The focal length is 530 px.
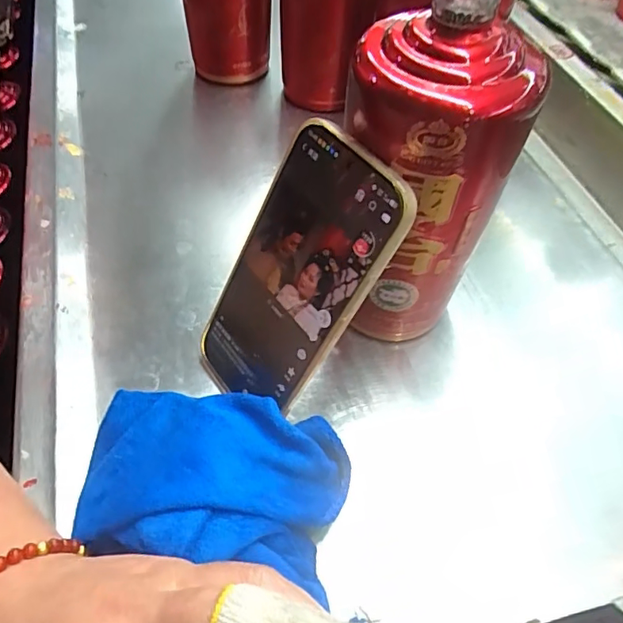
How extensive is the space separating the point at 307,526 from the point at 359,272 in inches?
4.92

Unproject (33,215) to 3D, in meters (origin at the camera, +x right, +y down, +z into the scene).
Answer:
(-0.210, -0.073, 0.394)

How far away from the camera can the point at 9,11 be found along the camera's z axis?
34.46 inches

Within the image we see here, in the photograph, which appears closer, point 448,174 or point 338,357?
point 448,174

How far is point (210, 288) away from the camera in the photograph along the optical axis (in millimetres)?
367

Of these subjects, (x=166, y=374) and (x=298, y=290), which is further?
(x=166, y=374)

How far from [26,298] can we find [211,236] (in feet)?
0.444

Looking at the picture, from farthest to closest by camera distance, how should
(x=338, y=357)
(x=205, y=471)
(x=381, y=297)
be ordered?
1. (x=338, y=357)
2. (x=381, y=297)
3. (x=205, y=471)

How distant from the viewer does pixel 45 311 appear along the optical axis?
0.344 metres

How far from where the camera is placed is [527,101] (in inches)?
8.67

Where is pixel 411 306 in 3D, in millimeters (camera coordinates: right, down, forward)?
(58, -3, 311)

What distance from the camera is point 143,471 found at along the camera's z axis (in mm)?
256

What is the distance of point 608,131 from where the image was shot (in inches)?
16.84

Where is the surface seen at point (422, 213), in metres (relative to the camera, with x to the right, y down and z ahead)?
(0.051, -0.045, 0.249)

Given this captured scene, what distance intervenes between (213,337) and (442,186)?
16.1 cm

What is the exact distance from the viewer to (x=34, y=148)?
445mm

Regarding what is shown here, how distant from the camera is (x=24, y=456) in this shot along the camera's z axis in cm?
28.4

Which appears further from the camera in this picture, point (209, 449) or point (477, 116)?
point (209, 449)

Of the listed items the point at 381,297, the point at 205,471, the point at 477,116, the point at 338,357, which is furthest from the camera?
the point at 338,357

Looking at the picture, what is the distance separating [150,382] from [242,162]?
21.0 centimetres

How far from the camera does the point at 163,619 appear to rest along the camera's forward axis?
0.157 meters

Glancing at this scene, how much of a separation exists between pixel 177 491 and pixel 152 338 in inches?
5.20

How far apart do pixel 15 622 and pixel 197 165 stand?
0.364 m
